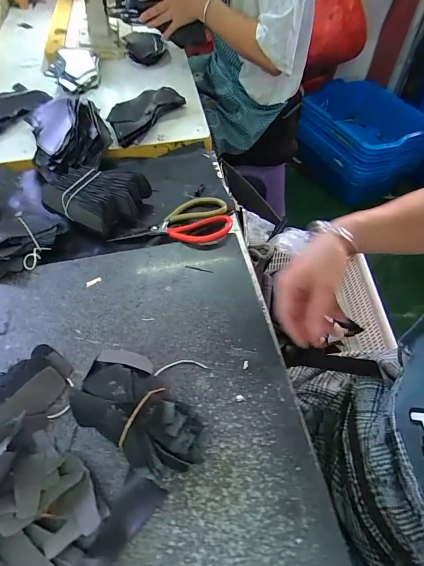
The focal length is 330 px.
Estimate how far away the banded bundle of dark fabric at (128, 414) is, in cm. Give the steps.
Endpoints: (88, 371), (199, 462)
True size ≈ 14.0 cm
Size in pixels = √((199 − 88)² + (462 − 371)²) = 144 px
Distance from the camera = focal length × true size ÷ size in pixels = 330 × 14.0 ÷ 144 = 32.1 cm
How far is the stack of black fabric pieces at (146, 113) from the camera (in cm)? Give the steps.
Endpoints: (118, 144), (182, 96)
True size ≈ 16.3 cm
Size in pixels = √((182 − 118)² + (144 − 96)²) = 80 px
Distance from the camera = focal length × true size ÷ size in pixels = 330 × 16.3 ÷ 80 = 67.2 cm
